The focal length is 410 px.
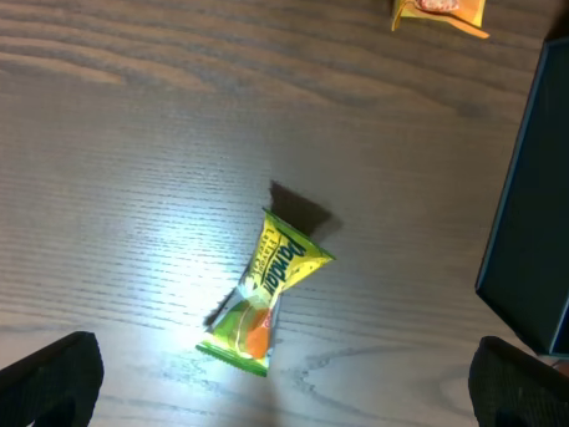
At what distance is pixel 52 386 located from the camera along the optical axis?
0.078 m

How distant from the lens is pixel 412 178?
28.3 cm

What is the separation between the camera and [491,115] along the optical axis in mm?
273

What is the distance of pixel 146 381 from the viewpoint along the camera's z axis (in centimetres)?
32.3

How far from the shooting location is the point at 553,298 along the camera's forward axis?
0.230m

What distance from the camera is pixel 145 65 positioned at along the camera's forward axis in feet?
0.840

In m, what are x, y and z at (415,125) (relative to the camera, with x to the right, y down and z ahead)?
(0.088, -0.060, 0.273)

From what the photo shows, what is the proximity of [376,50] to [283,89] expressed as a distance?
0.064 metres

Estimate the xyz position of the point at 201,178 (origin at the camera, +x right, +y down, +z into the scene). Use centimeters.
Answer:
(-5.7, -2.4, 27.8)

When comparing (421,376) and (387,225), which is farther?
(421,376)

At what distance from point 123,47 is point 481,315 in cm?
32.1

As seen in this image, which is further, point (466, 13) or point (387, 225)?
point (387, 225)

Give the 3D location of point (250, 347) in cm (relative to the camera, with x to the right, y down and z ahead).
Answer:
(-2.4, 9.5, 28.5)

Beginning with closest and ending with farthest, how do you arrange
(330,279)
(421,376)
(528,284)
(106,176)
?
(528,284), (106,176), (330,279), (421,376)

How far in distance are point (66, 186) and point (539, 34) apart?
32.9 cm

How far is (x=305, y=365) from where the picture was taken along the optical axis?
1.062 feet

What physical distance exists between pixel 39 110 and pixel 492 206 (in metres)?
0.318

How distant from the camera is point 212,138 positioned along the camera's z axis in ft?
0.888

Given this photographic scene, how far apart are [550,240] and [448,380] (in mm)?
156

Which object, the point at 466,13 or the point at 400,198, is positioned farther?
the point at 400,198

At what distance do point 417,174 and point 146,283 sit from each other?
0.211 meters

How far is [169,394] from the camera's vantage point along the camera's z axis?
0.327 metres

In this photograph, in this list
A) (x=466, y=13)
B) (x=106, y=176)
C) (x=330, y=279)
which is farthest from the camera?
(x=330, y=279)
